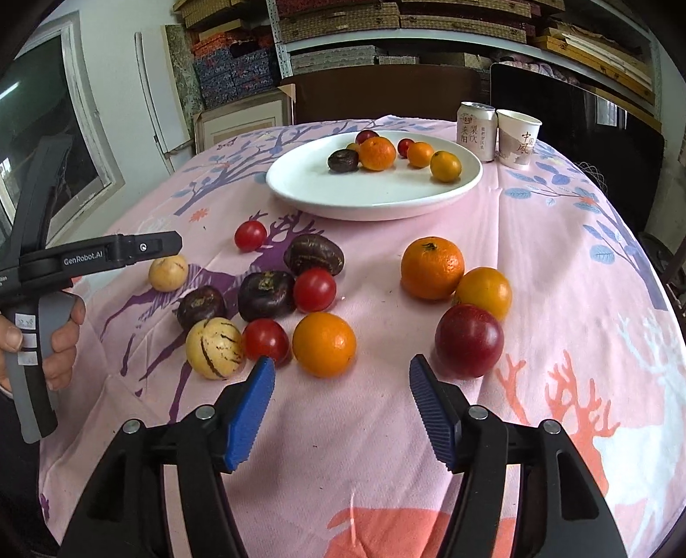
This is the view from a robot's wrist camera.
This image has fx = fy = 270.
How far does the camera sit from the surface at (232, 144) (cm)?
around 59.2 centimeters
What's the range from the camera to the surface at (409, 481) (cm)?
around 10.1 centimeters
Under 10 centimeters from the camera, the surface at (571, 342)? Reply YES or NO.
NO
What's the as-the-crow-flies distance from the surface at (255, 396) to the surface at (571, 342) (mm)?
around 197 millimeters
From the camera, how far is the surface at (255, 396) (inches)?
around 3.5 inches
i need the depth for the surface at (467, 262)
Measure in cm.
around 20.3 centimeters
